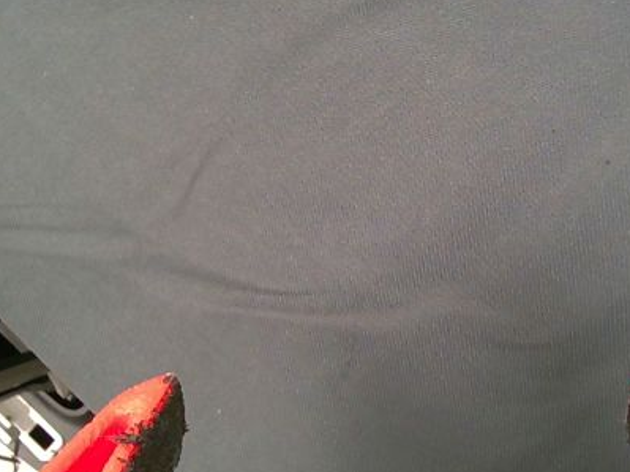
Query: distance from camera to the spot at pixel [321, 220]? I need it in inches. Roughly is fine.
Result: roughly 8 inches
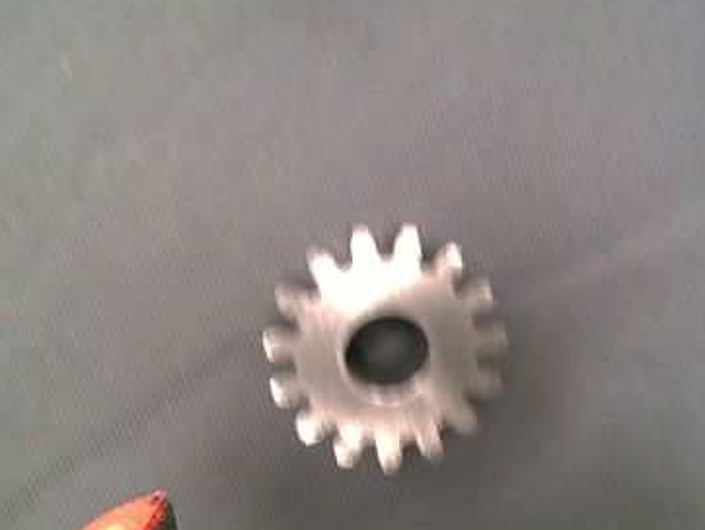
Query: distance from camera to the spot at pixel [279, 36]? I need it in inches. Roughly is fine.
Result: roughly 6 inches
